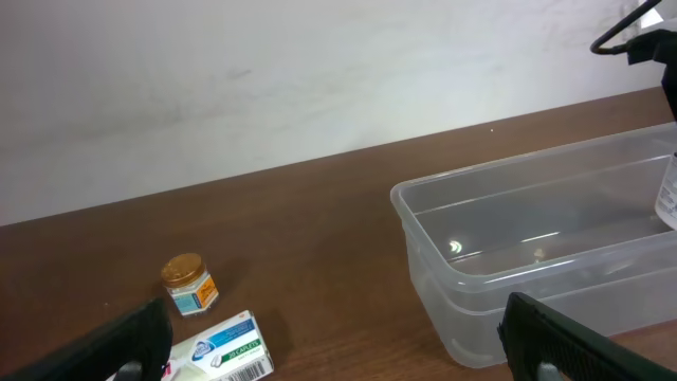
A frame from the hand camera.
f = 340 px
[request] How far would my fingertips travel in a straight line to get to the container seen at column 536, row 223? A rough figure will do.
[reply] Approximately 320 mm.
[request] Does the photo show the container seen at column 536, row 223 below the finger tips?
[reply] No.
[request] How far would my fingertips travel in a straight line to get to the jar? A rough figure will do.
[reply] Approximately 263 mm.
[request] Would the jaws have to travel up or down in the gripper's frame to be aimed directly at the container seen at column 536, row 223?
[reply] Down.
